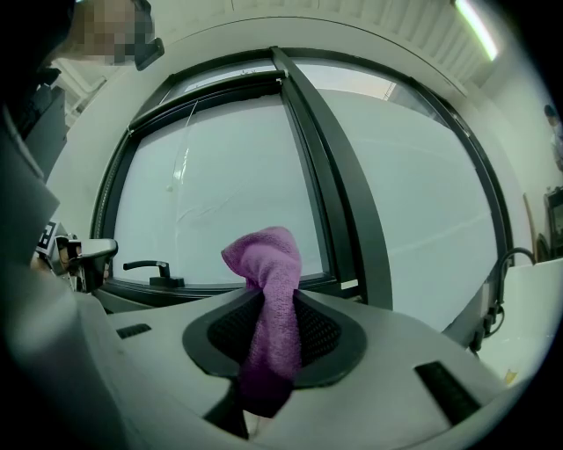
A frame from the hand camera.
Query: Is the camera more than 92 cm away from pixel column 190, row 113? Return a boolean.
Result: False
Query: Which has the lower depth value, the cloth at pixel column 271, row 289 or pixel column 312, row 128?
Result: The cloth at pixel column 271, row 289
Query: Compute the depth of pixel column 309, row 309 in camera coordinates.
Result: 8.1 cm
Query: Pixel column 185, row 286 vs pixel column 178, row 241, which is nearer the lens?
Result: Pixel column 185, row 286
